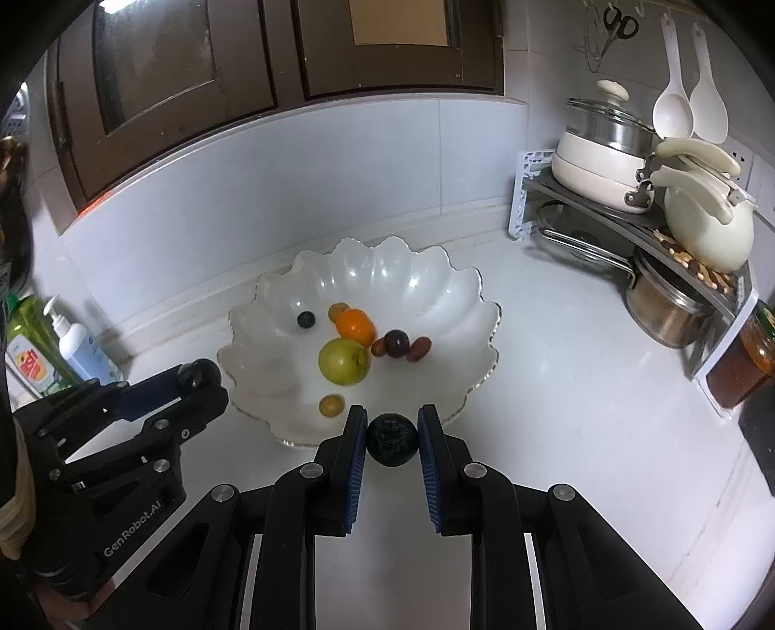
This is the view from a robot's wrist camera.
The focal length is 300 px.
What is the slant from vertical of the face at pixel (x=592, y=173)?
13°
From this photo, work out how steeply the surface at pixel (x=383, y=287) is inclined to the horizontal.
43°
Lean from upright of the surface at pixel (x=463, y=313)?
39°
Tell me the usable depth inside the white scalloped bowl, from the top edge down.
5.9 cm
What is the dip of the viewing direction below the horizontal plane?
43°
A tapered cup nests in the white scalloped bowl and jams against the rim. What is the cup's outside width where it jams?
26.4 cm
